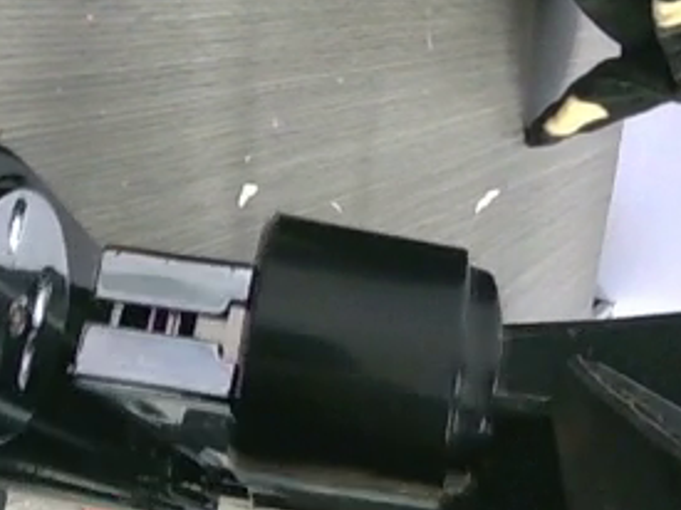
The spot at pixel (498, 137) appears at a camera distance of 21.1 inches.
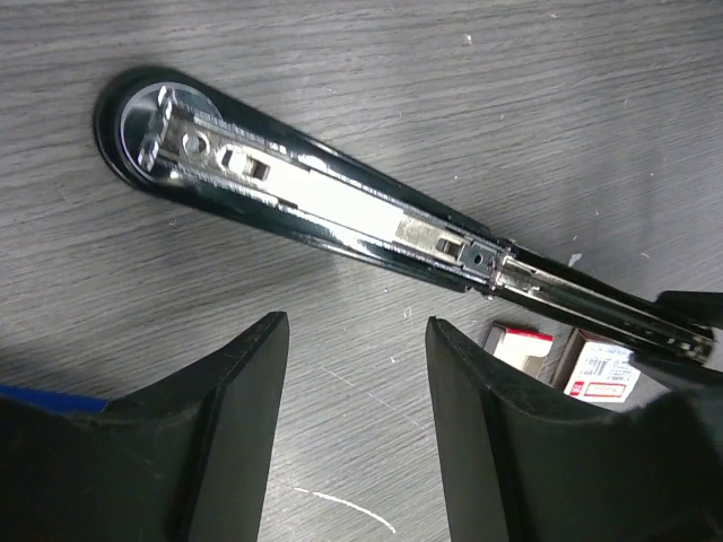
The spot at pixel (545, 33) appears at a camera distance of 7.2 inches.
